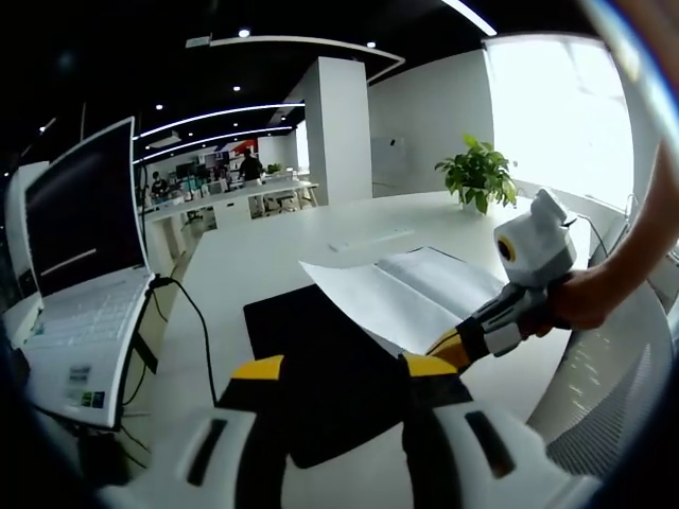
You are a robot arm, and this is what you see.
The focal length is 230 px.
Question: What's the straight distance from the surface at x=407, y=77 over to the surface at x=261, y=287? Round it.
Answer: 3.82 meters

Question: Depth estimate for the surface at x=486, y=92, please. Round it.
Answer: 1.71 meters

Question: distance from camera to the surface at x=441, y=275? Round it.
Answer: 0.43 meters

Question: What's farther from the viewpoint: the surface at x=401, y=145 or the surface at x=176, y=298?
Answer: the surface at x=401, y=145

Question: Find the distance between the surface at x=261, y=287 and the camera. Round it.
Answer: 0.46 meters

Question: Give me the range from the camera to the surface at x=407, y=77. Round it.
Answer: 2.64 meters

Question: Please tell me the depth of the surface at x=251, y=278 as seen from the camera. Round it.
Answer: 0.50 meters

